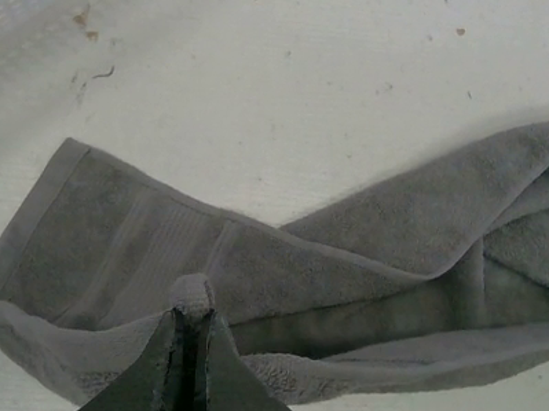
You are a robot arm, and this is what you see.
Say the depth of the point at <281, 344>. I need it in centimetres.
34.8 centimetres
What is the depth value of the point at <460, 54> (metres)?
0.402 metres
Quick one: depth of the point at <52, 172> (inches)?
13.4 inches
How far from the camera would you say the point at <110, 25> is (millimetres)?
361 millimetres
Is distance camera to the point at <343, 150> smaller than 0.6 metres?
Yes
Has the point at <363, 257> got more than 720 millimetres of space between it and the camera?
No
